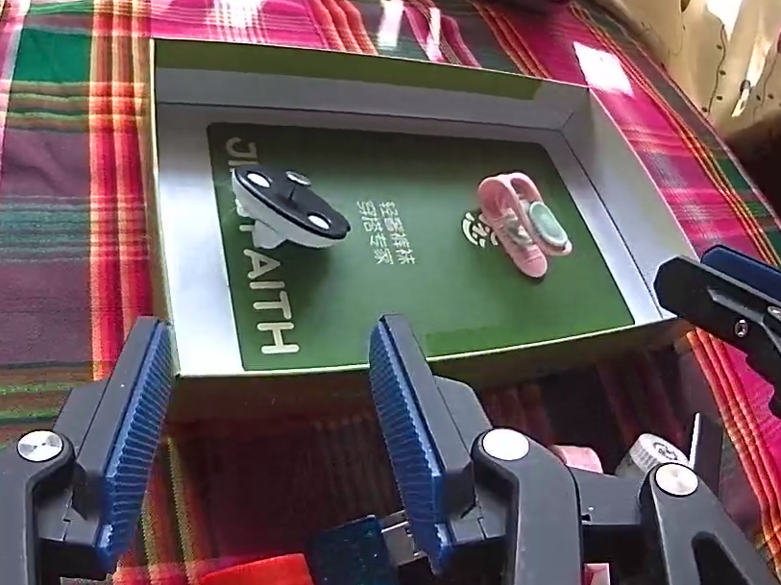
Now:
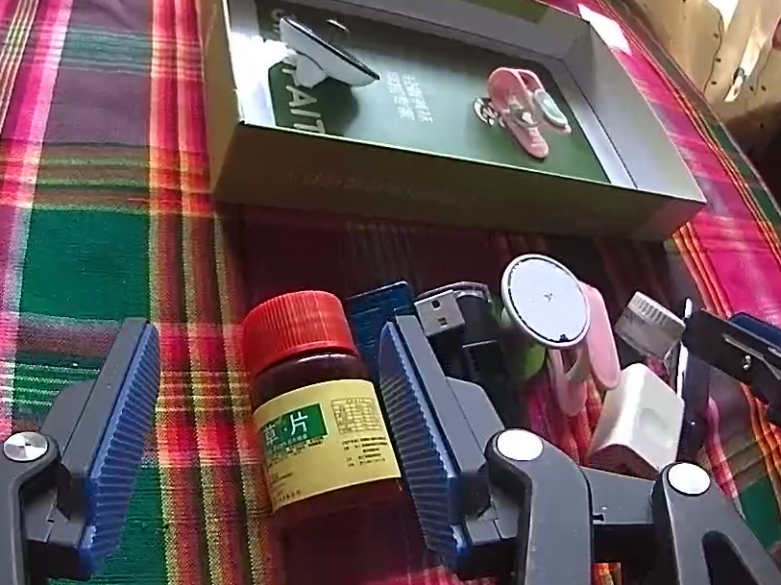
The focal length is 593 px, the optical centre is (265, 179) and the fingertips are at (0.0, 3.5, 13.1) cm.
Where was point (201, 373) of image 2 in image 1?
out of view
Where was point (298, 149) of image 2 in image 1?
[251, 384]
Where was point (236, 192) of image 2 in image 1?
[190, 414]
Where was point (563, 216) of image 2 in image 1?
[562, 353]
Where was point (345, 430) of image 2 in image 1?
out of view
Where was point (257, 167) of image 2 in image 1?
[206, 399]
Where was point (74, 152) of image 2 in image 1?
[13, 376]
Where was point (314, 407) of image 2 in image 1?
out of view
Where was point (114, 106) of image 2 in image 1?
[52, 308]
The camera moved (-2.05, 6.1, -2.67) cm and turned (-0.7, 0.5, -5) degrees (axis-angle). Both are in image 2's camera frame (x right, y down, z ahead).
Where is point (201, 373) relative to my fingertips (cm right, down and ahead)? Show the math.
Same point in image 1: out of view, so can't triangulate
Depth by eye ≈ 15.5 cm
Right of the camera ≈ -1.8 cm
Down from the camera ≈ 5.3 cm
From the fingertips = (right, down, depth) − fingertips = (-1.8, 5.3, 15.5) − (0.0, 3.5, 13.1) = (-1.8, 1.8, 2.4) cm
Is that point where the fingertips would close? no
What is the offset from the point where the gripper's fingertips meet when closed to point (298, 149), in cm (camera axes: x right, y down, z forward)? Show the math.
Same point in image 1: (251, 384)
Lens distortion: small
With the camera's turn undone = (251, 384) rotated by (0.7, -0.5, 5) degrees = (228, 374)
Disparity in y = 374 − 149 = 225 px
Pixels from centre = 374 − 179 = 195 px
Depth = (focal length × move down − pixels from centre × move ahead) ÷ disparity = (593 × 6.1 − 195 × (-2.67)) ÷ 225 = (3617.3 − (-520.65)) ÷ 225 = 4137.95 ÷ 225 = 18.4 cm
Right of the camera = (x − centre x) × depth ÷ focal length = (298 − 265) × 18.4 ÷ 593 = 1.0 cm
Down from the camera = (y − centre y) × depth ÷ focal length = (149 − 179) × 18.4 ÷ 593 = -0.9 cm
From the fingertips = (right, down, depth) − fingertips = (1.0, -0.9, 18.4) − (0.0, 3.5, 13.1) = (1.0, -4.4, 5.3) cm
Is that point where the fingertips would close? no
